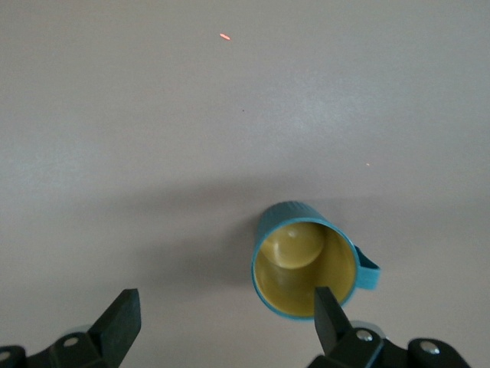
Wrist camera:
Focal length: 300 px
1. Does the loop handle @ (x=368, y=271) appear on the right-hand side relative to the gripper?
Yes.
2. Along the approach axis only, how far from the fingertips to the loop handle @ (x=368, y=271)? Tell me briefly.
Looks like 6.4 cm.
